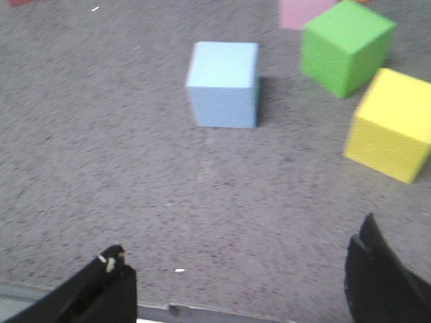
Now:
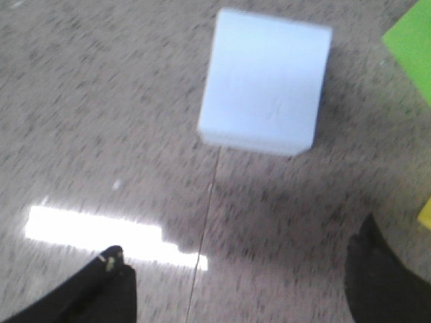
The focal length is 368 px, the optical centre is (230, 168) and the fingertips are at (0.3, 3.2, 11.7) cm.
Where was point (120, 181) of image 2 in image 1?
[144, 150]
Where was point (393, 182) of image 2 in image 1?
[324, 138]
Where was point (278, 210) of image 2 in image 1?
[247, 158]
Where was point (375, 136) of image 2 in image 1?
[307, 115]
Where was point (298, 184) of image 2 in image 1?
[260, 143]
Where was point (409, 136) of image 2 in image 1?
[329, 113]
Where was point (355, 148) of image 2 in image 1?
[295, 122]
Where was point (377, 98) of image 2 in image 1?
[303, 97]
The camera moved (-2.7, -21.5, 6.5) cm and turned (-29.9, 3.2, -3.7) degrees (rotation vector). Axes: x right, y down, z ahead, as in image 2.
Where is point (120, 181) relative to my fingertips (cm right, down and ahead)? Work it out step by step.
Match in image 1: (144, 150)
Lens distortion: small
Corrected for the turn = (144, 150) rotated by (29.9, -3.2, 3.7) degrees = (111, -79)
Disparity in y = -79 − 181 = -260 px
Pixels from centre = -79 − 168 = -247 px
Depth = (focal length × move down − pixels from centre × move ahead) ÷ disparity = (368 × (-21.5) − (-247) × 6.5) ÷ (-260) = (-7912 − (-1605.5)) ÷ (-260) = -6306.5 ÷ (-260) = 24.3 cm
Right of the camera = (x − centre x) × depth ÷ focal length = (120 − 230) × 24.3 ÷ 368 = -7.3 cm
Down from the camera = (y − centre y) × depth ÷ focal length = (181 − 168) × 24.3 ÷ 368 = 0.9 cm
Offset = (right, down, depth) − fingertips = (-7.3, 0.9, 24.3) − (0.3, 3.2, 11.7) = (-7.6, -2.3, 12.6) cm
Between the fingers? no
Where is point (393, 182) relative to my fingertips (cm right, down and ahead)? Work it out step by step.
Match in image 1: (324, 138)
Lens distortion: small
Corrected for the turn = (324, 138) rotated by (29.9, -3.2, 3.7) degrees = (328, -76)
Disparity in y = -76 − 182 = -258 px
Pixels from centre = -76 − 168 = -244 px
Depth = (focal length × move down − pixels from centre × move ahead) ÷ disparity = (368 × (-21.5) − (-244) × 6.5) ÷ (-258) = (-7912 − (-1586)) ÷ (-258) = -6326 ÷ (-258) = 24.5 cm
Right of the camera = (x − centre x) × depth ÷ focal length = (393 − 230) × 24.5 ÷ 368 = 10.9 cm
Down from the camera = (y − centre y) × depth ÷ focal length = (182 − 168) × 24.5 ÷ 368 = 0.9 cm
Offset = (right, down, depth) − fingertips = (10.9, 0.9, 24.5) − (0.3, 3.2, 11.7) = (10.6, -2.3, 12.8) cm
Between the fingers? no
